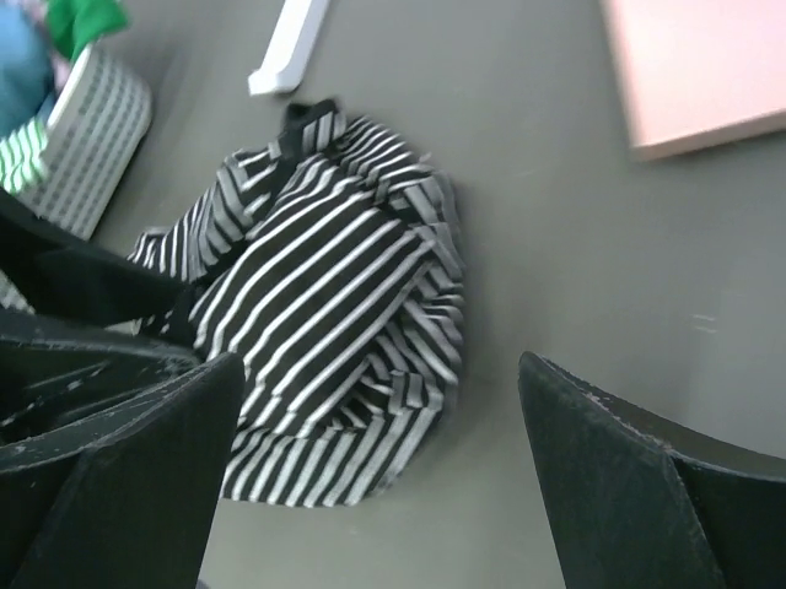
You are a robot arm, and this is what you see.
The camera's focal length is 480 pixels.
Input: Sorting detections by x descending, would the fabric at (x=22, y=168) come before or after an object sitting exactly at the image centre?
Output: after
Input: If the fabric at (x=22, y=168) were pushed directly toward the centre of the photo, which way would it move in the image, left or right?
Output: right
